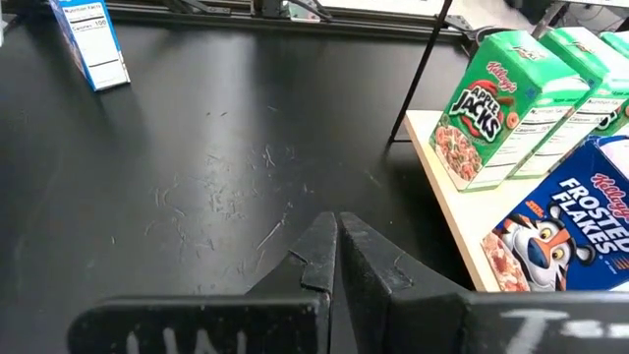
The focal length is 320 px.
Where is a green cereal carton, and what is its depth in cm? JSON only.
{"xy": [521, 88], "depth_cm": 23.7}
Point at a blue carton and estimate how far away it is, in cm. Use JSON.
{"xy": [82, 15], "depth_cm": 34.0}
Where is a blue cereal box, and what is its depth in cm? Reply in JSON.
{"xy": [555, 247], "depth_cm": 20.3}
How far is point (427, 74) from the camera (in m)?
0.520
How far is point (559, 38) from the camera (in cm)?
26.7
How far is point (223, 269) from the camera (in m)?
0.276
